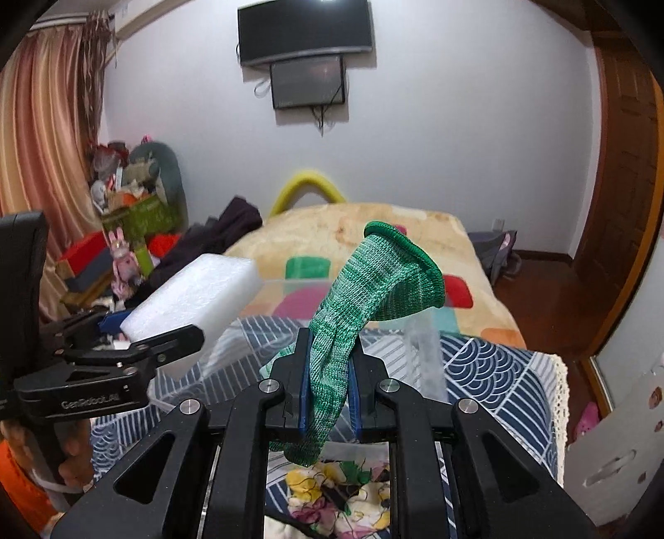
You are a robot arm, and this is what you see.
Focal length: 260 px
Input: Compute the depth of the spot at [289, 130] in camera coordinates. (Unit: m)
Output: 1.304 m
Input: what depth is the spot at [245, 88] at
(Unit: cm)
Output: 116.0 cm
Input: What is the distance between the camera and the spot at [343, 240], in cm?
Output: 67.3 cm
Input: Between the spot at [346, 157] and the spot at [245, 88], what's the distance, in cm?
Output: 75.3 cm
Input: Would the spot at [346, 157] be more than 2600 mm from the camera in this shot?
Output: no
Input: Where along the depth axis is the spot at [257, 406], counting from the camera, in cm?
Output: 6.6 cm
